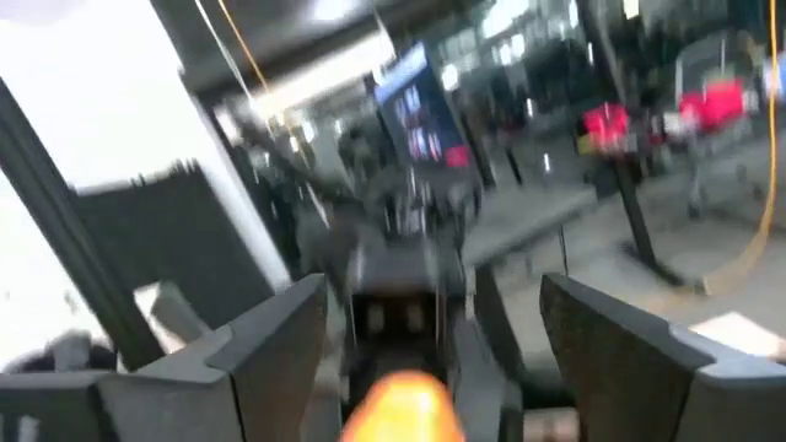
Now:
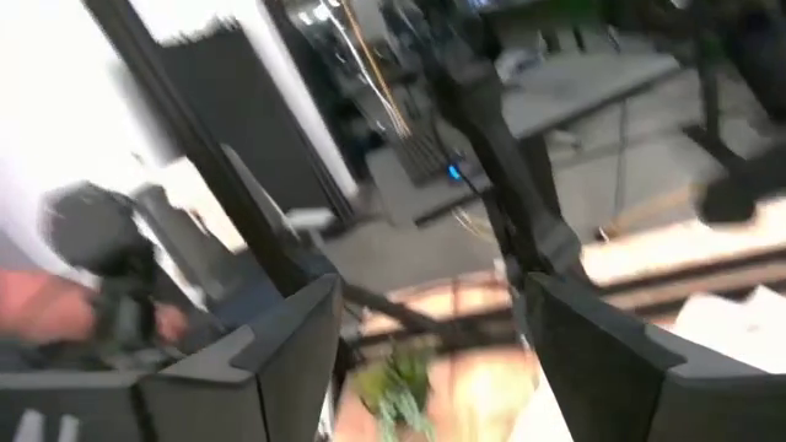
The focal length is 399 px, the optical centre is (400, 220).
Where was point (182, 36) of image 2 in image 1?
[140, 178]
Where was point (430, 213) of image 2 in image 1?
hidden
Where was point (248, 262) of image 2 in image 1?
hidden
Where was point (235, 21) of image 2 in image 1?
[195, 166]
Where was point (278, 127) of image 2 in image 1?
[231, 262]
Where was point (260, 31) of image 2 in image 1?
[220, 173]
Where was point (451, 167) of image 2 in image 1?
hidden
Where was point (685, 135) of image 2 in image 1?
[624, 254]
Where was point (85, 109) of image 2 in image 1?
[18, 253]
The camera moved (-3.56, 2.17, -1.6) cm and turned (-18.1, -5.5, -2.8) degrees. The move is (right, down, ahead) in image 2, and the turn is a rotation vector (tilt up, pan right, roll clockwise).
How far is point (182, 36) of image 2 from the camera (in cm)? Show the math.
Match in image 1: (140, 178)
Lens distortion: small
Corrected for the turn = (140, 178) rotated by (18.1, 5.5, 2.8) degrees = (177, 35)
Disparity in x = 177 - 182 = -5 px, too small to triangulate
Estimated depth ≈ 290.9 cm
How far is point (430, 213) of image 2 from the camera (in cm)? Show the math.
Match in image 1: hidden, so can't triangulate
Estimated depth ≈ 98.0 cm
